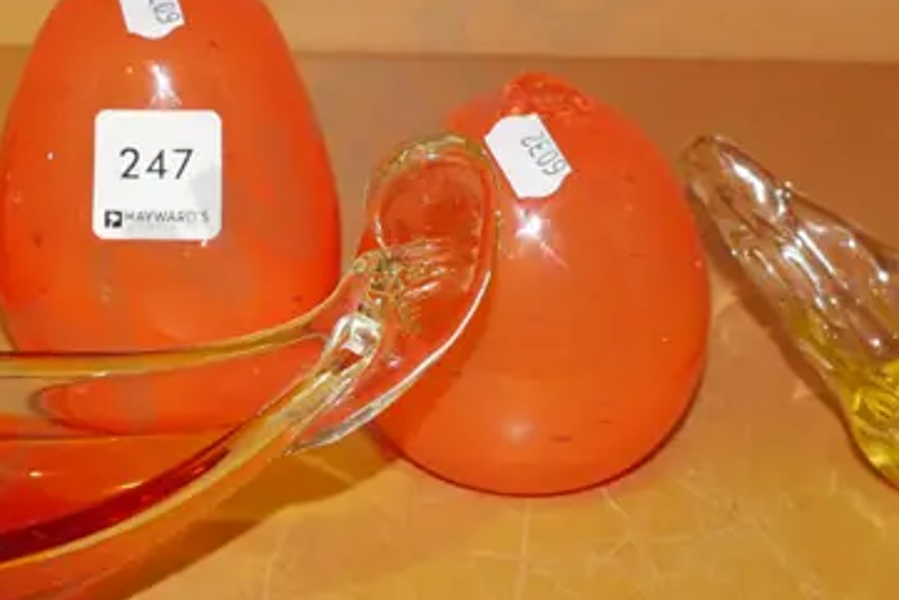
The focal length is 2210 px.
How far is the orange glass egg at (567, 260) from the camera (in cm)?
62.5
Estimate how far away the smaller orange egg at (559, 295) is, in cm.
62.5
